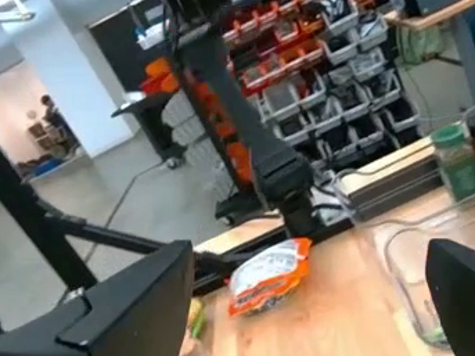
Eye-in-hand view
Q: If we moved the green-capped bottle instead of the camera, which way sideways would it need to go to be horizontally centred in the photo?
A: Left.
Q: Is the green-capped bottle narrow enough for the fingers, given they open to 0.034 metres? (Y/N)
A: N.
